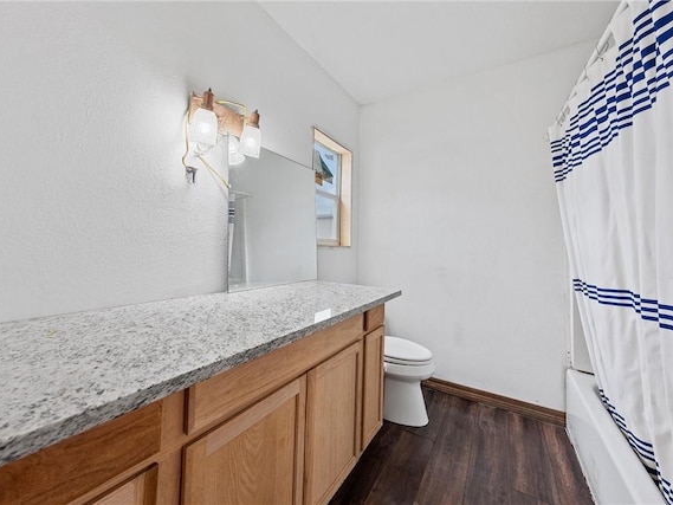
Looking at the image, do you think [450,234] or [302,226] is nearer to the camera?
[302,226]

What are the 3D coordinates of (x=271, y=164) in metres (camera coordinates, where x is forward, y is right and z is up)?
(1.65, -0.38, 0.51)

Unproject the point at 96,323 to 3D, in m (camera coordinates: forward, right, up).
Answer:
(0.83, -0.71, -0.21)

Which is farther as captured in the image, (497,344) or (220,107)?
(497,344)

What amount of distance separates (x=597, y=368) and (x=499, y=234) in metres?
0.99

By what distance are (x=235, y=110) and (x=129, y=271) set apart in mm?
907

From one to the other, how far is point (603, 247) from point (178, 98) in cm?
187

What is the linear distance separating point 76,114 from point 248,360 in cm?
99

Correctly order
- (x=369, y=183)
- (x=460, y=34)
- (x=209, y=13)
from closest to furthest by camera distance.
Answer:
(x=209, y=13), (x=460, y=34), (x=369, y=183)

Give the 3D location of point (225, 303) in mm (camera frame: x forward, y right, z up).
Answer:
(1168, -462, -211)

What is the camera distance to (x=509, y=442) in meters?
1.63

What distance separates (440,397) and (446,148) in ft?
6.31

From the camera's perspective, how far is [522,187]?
6.54 ft

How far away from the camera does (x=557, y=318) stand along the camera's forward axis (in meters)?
1.88

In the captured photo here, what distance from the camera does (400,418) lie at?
1.79 metres

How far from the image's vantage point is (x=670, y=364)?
2.39ft

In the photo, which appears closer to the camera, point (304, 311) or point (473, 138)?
point (304, 311)

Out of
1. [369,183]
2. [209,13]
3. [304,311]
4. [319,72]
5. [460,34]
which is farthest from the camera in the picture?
[369,183]

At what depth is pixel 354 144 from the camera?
2577mm

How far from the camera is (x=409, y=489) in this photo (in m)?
1.31

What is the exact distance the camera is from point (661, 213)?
760 millimetres

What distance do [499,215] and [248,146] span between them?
1.76 meters

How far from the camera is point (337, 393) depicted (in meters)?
1.14
